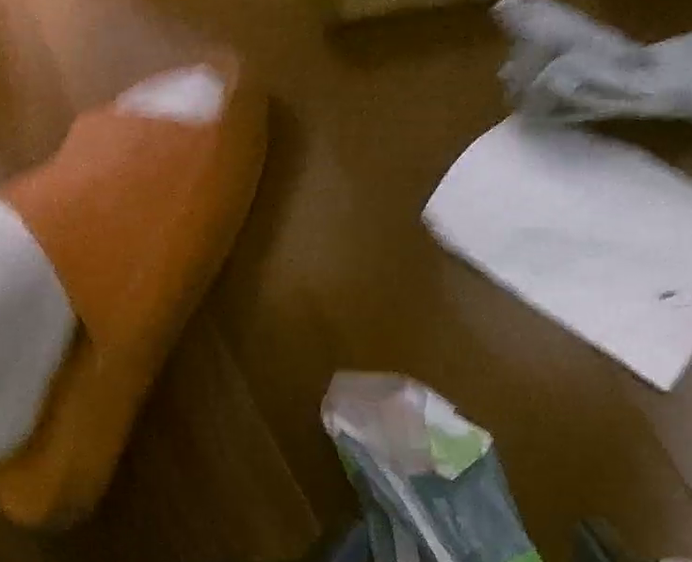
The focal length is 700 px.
Of the two, pixel (127, 19) and pixel (343, 495), which one is farther back? Use a full sentence.
Out of pixel (127, 19) and pixel (343, 495), the one further from the camera is pixel (127, 19).
Along the viewing direction, how far away is pixel (601, 114)? (Unit: centimeters) Tell me briefly.
By my estimate, pixel (601, 114) is 27.5 cm from the camera.
Depth to pixel (487, 80), please. (Unit: centimeters) Use a full sentence.
Relative to the camera, pixel (487, 80) sits at a depth of 31.4 cm.
Pixel (587, 7) and pixel (129, 39): which one is nearer to the camera? Use a full sentence.
Between pixel (587, 7) and pixel (129, 39), the lens is nearest to pixel (587, 7).
Camera-to-pixel (276, 503) range? (Unit: centimeters) Use a full sentence.
In this image, the depth of pixel (276, 503) is roughly 30.3 cm.
How far off is pixel (601, 114) from pixel (487, 80)? (Unit: centimeters) Tell me briefly.
Pixel (487, 80) and pixel (601, 114) are 6.1 cm apart.
